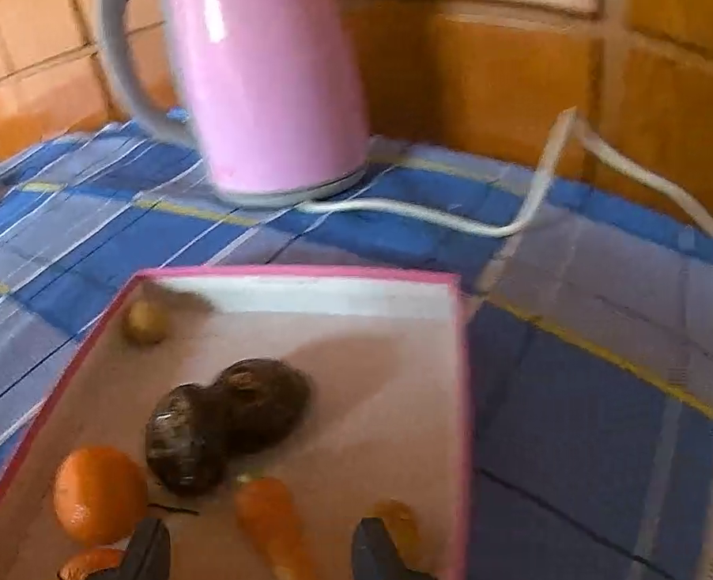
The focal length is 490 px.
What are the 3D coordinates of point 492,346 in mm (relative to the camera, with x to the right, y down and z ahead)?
(74, 28, 256)

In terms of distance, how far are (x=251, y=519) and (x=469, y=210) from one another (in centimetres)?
28.7

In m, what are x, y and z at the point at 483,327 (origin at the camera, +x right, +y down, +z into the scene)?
(0.071, 0.019, 0.267)

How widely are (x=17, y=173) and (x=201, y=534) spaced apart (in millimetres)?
782

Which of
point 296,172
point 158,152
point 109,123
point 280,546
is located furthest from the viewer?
point 109,123

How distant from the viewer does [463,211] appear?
371 millimetres

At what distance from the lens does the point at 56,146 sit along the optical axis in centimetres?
74.6

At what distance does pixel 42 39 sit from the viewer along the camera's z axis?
73.0cm

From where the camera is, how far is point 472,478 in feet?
0.637

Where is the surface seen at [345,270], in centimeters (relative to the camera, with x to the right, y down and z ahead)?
(-0.6, -1.1, 26.4)

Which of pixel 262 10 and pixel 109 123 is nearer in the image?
pixel 262 10

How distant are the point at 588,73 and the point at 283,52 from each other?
26.5cm

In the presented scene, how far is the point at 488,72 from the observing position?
1.409 ft

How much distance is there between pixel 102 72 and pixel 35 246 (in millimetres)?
484

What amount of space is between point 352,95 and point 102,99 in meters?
0.614

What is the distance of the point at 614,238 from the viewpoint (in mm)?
348

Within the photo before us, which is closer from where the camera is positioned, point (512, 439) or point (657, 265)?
point (512, 439)

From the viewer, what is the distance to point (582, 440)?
20.9 centimetres

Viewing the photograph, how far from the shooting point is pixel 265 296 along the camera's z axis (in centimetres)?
27.4

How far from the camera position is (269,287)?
271 millimetres

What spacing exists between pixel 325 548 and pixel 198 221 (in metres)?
0.300

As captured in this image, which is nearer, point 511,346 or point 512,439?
point 512,439

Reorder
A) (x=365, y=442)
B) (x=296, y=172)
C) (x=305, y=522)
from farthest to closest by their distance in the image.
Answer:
1. (x=296, y=172)
2. (x=365, y=442)
3. (x=305, y=522)
